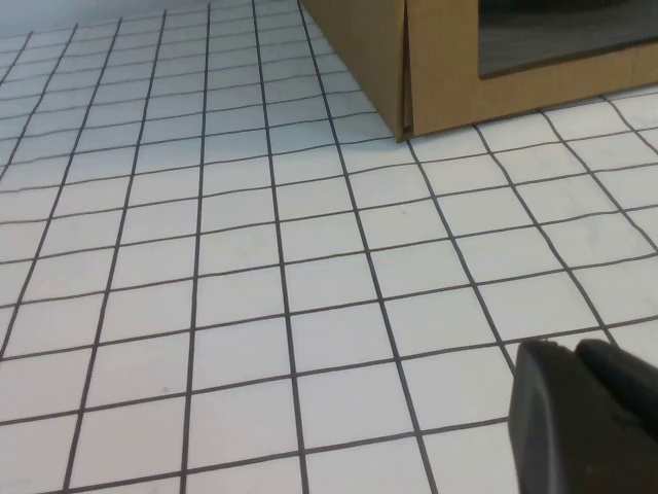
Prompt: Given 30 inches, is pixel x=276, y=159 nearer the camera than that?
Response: yep

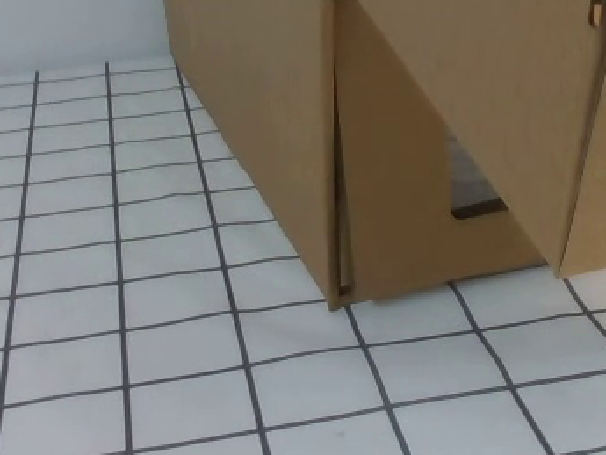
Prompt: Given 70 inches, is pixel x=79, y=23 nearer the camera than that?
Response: yep

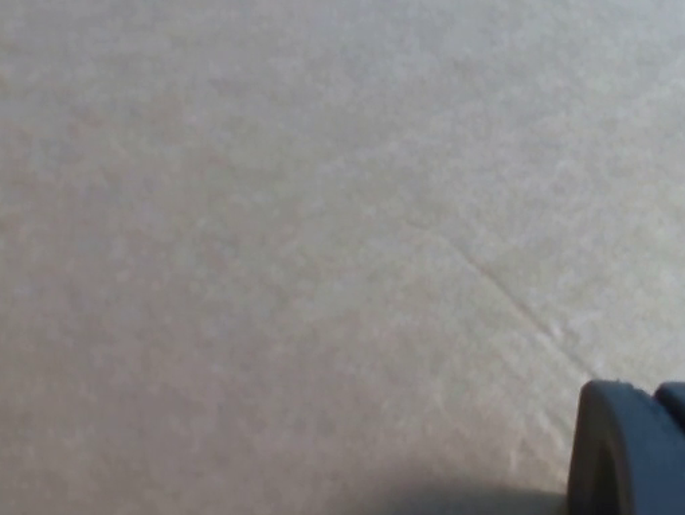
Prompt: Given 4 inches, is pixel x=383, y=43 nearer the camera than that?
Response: nope

